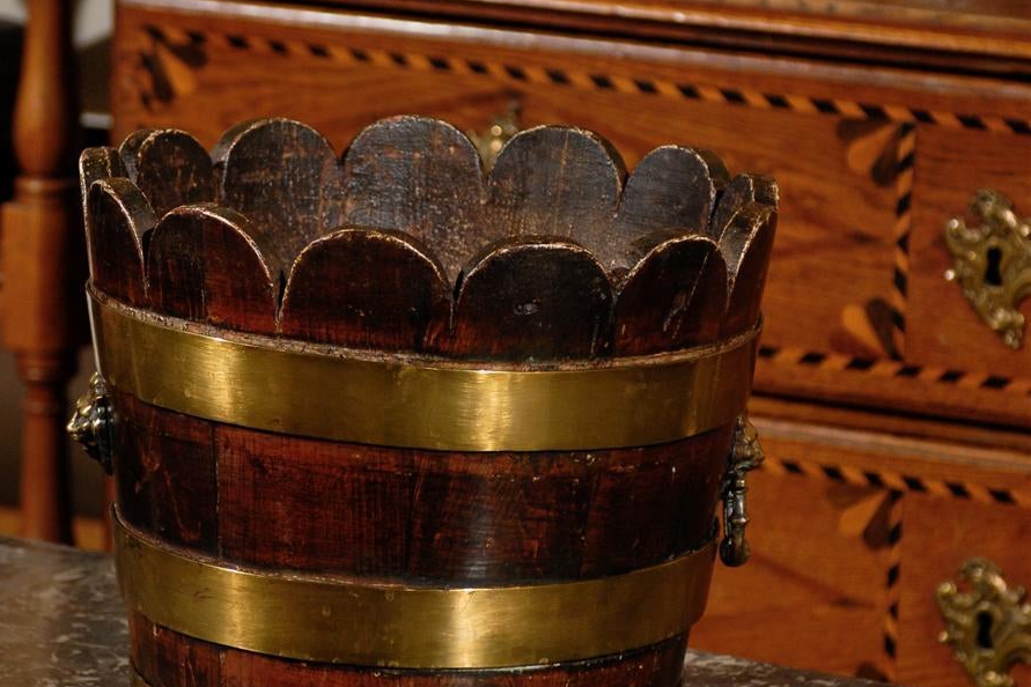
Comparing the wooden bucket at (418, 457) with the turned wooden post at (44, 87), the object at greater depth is the turned wooden post.
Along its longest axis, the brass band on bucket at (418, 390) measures twenty-five centimetres.
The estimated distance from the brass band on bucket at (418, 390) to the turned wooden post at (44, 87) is one hundred seven centimetres.
